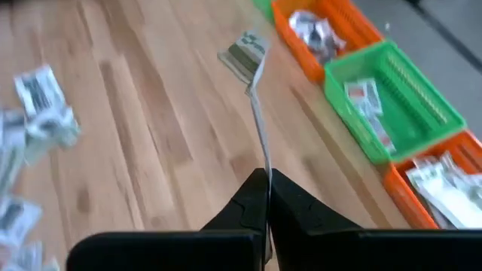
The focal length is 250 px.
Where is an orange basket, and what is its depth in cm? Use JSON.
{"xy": [354, 28], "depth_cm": 38.4}
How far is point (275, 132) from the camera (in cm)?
35.4
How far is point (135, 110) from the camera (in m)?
0.372
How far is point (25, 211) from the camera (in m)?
0.312
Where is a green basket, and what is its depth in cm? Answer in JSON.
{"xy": [420, 120], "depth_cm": 33.6}
